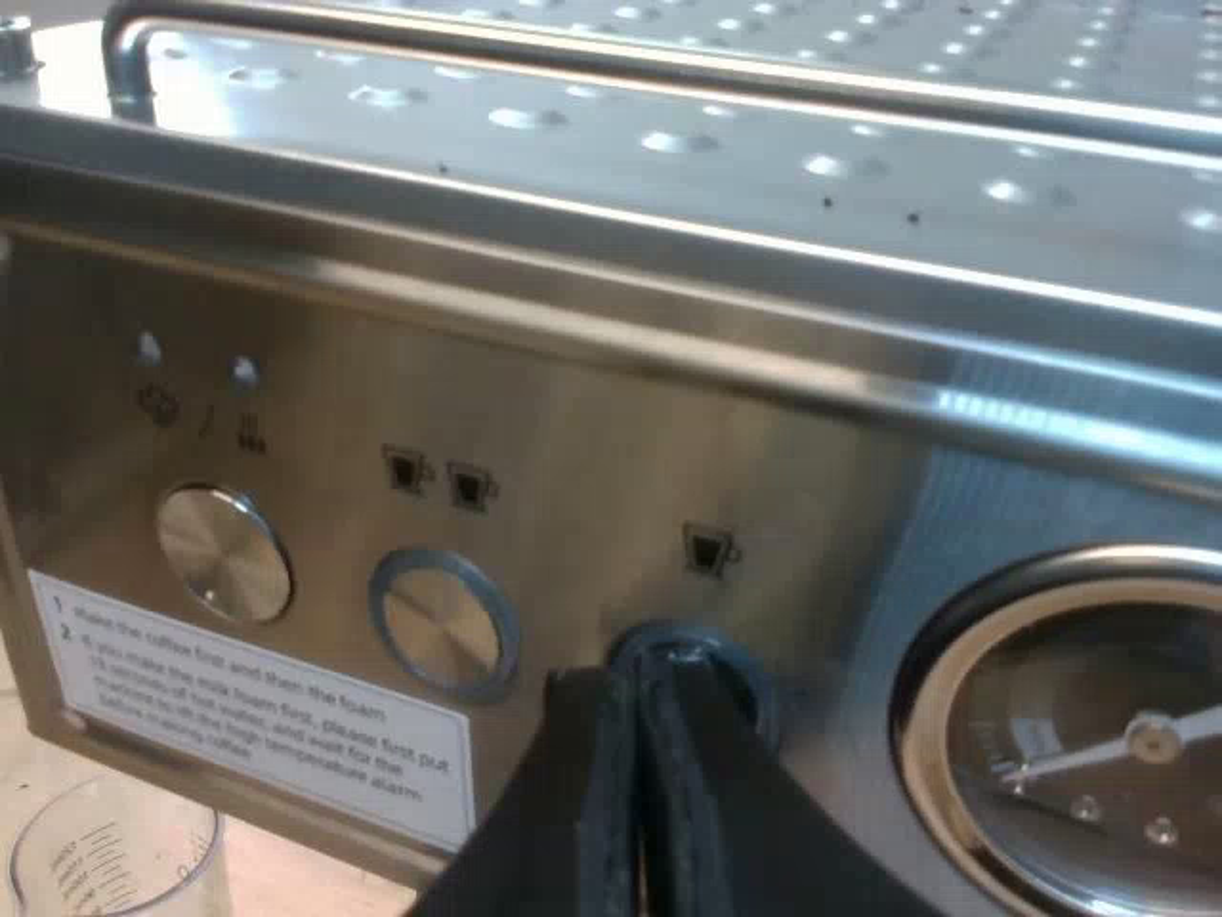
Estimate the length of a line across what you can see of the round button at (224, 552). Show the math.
True size ≈ 1.9 cm
Edge pixels: (177, 491), (274, 616)
Size in the image = √((274 − 177)² + (616 − 491)²) = 158 px
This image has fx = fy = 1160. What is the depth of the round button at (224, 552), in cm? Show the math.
Distance = focal length × true size ÷ size in the image = 1160 × 1.9 ÷ 158 = 13.9 cm
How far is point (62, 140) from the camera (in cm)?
12.1
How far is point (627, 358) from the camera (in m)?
0.111
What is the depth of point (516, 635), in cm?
13.2
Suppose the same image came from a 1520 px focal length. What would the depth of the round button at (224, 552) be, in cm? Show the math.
Distance = focal length × true size ÷ size in the image = 1520 × 1.9 ÷ 158 = 18.3 cm
